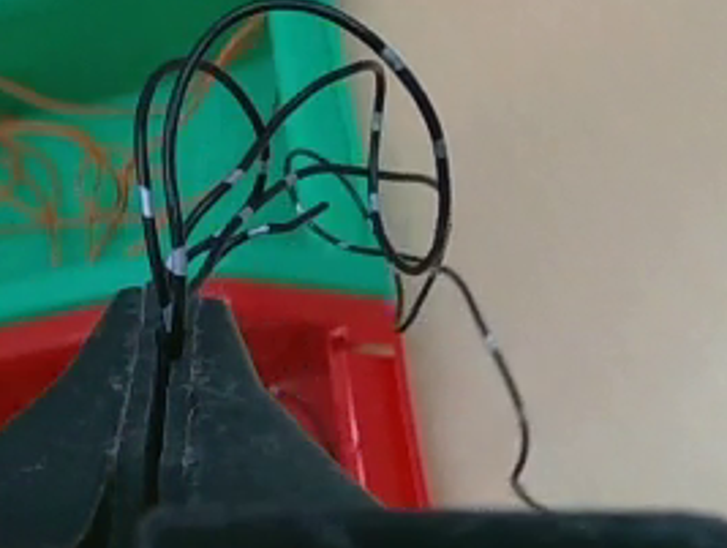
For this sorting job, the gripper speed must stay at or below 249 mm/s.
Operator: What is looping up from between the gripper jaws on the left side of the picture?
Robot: a black cable with pale marks
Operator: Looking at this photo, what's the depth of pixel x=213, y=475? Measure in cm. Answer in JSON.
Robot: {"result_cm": 8.3}
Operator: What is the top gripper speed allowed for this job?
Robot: 249 mm/s
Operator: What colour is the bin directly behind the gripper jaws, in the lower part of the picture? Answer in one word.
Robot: red
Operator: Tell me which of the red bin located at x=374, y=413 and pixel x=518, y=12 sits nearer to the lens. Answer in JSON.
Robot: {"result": "red bin located at x=374, y=413"}
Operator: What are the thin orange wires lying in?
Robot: a green bin
